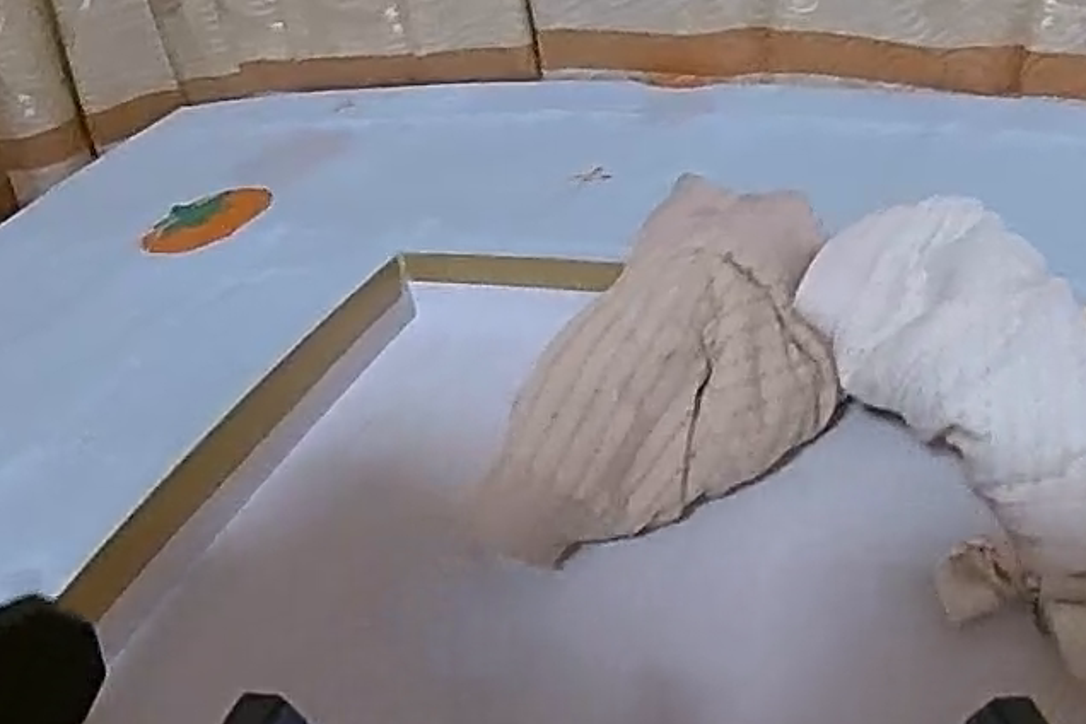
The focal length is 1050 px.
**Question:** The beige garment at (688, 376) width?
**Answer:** 2.9 in

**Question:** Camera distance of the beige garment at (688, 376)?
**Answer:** 12.0 in

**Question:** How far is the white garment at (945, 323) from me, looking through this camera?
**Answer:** 11.2 in

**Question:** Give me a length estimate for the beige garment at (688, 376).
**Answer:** 5.4 in

